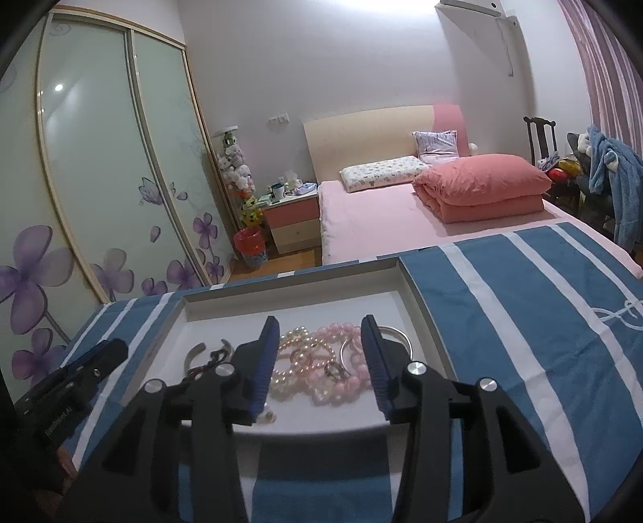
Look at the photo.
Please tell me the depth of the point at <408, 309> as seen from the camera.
27 centimeters

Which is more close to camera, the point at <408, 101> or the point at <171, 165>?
the point at <171, 165>

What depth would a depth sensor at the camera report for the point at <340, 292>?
32 centimeters

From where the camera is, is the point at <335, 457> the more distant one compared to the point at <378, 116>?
no

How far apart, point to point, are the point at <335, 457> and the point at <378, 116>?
225 centimeters

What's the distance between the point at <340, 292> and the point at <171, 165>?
169 centimeters

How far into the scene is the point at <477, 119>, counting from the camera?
180 centimeters

